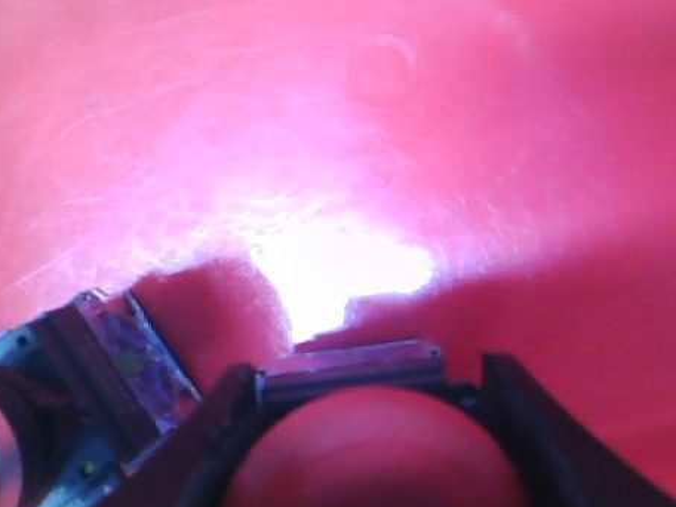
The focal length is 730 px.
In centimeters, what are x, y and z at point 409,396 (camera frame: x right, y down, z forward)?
(0.9, 1.9, 9.6)

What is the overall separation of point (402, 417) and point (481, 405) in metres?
0.02

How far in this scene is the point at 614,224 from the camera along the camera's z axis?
0.509 feet

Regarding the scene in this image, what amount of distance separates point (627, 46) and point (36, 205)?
0.460 feet

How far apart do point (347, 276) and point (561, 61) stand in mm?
66

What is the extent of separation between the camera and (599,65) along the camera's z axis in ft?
0.50

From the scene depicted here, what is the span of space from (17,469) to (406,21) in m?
0.12

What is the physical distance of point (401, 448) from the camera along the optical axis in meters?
0.09

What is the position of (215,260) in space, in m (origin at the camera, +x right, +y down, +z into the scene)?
(-0.028, 0.001, 0.172)

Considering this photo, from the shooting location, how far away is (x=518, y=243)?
0.522 ft

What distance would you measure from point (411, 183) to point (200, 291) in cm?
5.5

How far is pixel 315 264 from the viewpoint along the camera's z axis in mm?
168

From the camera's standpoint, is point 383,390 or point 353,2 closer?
point 383,390

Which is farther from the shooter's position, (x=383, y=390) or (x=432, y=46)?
(x=432, y=46)

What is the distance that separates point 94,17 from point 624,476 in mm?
152

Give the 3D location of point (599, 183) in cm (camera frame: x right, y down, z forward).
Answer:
(5.6, -1.5, 15.5)

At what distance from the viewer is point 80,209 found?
0.581ft

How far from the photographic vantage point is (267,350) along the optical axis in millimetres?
171

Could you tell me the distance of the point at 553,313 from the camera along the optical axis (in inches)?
6.24

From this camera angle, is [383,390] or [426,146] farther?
[426,146]

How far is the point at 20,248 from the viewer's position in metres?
0.18
